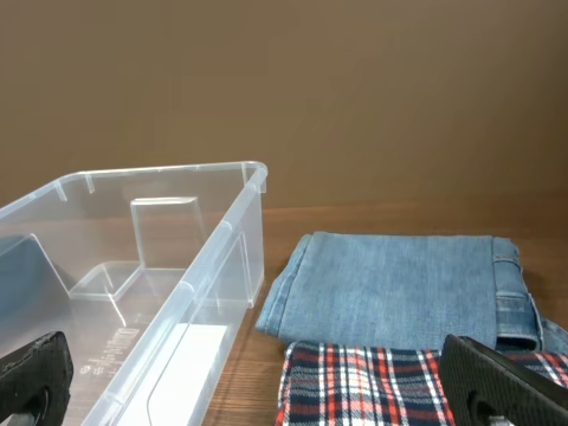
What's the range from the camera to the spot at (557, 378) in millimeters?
246
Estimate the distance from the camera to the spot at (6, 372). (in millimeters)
68
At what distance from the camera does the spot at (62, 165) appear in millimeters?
654
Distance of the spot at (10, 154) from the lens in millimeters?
655
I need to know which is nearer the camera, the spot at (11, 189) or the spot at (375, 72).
spot at (375, 72)
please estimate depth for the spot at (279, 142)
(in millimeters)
595
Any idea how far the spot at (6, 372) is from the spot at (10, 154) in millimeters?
744
